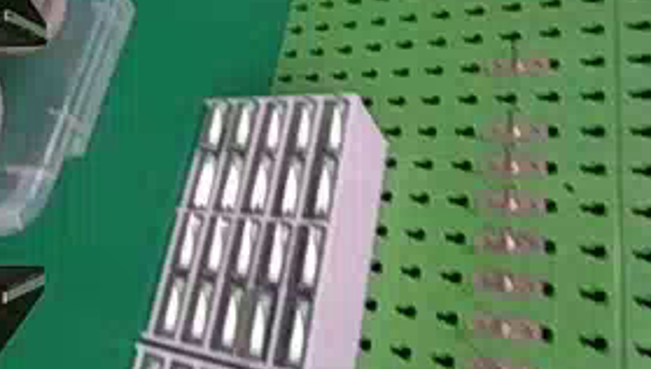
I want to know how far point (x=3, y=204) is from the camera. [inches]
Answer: about 11.7 in
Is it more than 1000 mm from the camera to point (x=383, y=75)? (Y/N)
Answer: N
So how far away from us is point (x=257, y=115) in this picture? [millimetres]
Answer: about 653 mm
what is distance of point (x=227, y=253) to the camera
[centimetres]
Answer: about 59.8 cm
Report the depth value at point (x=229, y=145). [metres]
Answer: about 0.650 m
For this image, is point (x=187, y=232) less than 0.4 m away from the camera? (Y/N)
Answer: N
